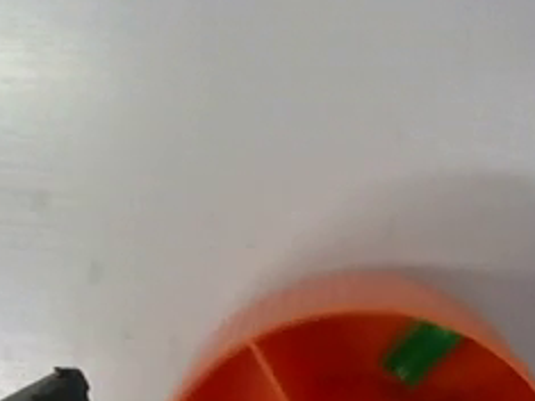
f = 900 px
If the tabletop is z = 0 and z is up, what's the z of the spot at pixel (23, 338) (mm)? 0 millimetres
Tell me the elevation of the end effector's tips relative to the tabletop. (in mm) 217 millimetres
